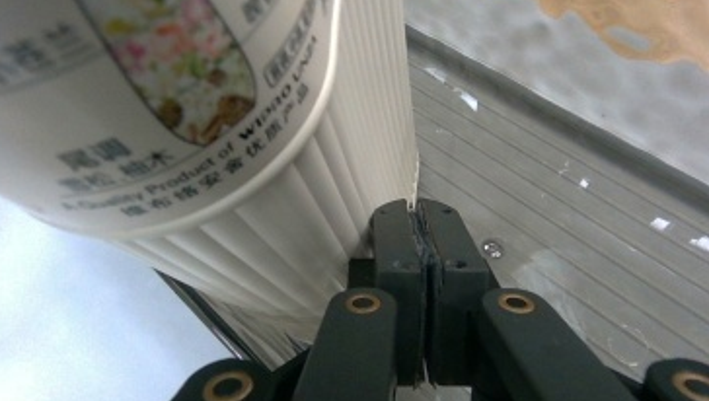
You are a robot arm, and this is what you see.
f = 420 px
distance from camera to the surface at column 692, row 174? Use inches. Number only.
6.2
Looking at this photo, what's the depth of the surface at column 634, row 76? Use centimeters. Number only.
14.8
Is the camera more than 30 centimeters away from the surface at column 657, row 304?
No.
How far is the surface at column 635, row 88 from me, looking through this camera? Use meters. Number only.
0.151
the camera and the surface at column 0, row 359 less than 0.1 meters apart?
No.
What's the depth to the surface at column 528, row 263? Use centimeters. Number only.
15.6
